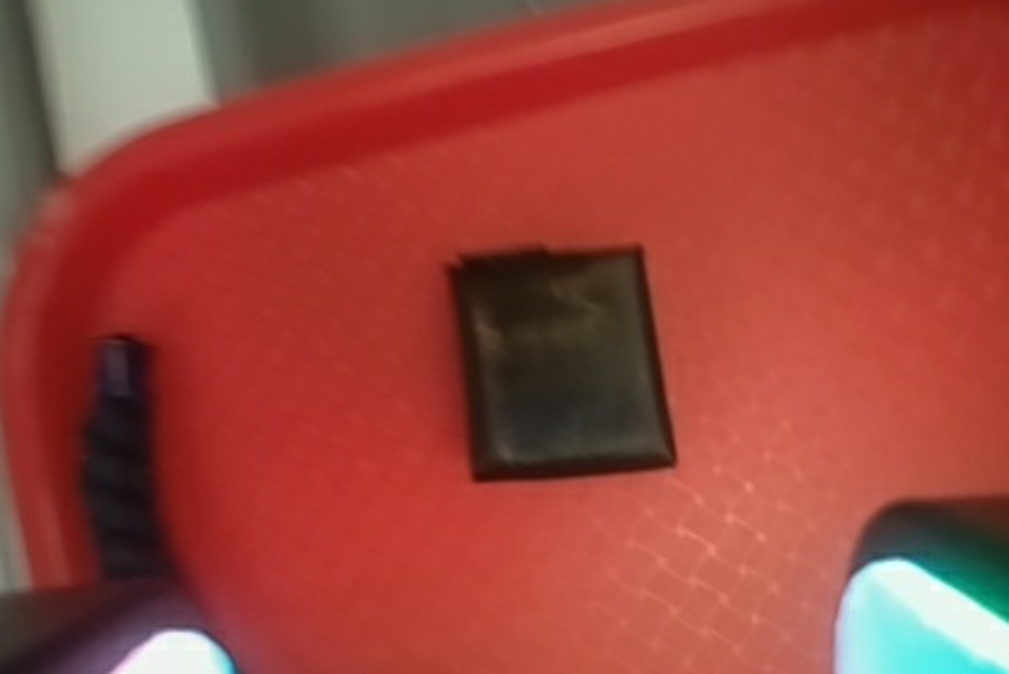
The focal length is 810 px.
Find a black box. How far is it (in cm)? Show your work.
Location: (562, 359)
Edges: (550, 254), (575, 476)
Size in the image = √((575 − 550)² + (476 − 254)²) = 223 px
Actual size ≈ 4.8 cm
Depth = focal length × actual size ÷ size in the image = 810 × 4.8 ÷ 223 = 17.4 cm
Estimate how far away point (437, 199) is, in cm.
19.6
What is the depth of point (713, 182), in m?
0.195
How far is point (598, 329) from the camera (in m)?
0.175
